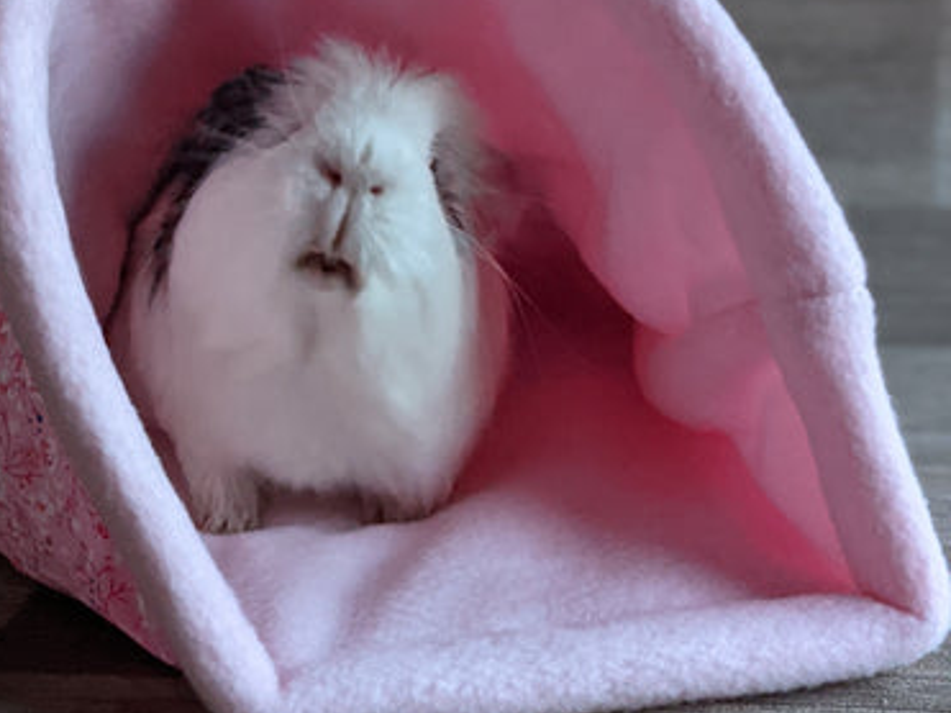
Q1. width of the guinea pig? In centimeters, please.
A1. 10.5 cm.

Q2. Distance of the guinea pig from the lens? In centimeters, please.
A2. 64.9 cm.

